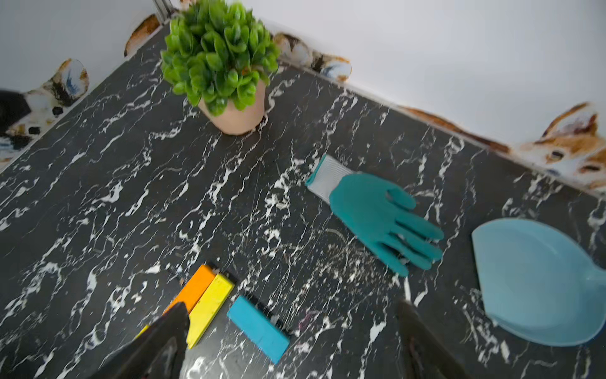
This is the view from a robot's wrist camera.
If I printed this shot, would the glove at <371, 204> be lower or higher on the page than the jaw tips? higher
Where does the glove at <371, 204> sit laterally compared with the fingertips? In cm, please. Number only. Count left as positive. -11.7
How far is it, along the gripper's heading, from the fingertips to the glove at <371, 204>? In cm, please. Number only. 22.5
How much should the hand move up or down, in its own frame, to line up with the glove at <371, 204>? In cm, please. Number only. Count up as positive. -7.6
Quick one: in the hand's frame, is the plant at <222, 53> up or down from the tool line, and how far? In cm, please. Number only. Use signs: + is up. 11.3
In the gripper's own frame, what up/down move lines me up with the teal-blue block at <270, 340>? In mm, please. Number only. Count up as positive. -204
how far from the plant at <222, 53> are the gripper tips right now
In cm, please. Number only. 27.6
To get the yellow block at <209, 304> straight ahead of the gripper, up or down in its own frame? down
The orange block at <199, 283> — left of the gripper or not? yes
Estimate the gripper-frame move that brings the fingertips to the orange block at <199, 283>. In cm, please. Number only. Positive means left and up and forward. 14.3, -16.5, 16.1
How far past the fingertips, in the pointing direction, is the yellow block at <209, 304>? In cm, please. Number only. 14.0
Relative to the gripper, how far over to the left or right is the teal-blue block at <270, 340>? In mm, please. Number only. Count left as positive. 33
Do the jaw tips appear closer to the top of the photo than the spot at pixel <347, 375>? yes
